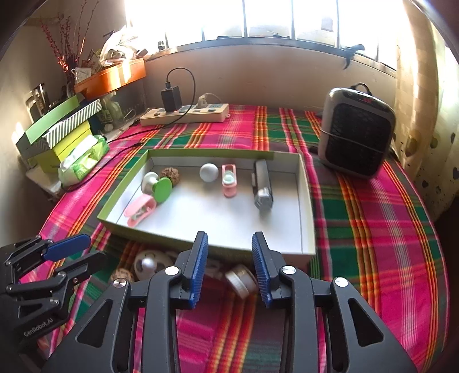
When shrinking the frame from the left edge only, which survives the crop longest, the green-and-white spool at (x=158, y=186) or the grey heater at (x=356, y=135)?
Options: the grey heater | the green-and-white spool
the grey heater

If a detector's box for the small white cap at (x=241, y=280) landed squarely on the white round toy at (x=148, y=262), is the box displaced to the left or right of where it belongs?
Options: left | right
left

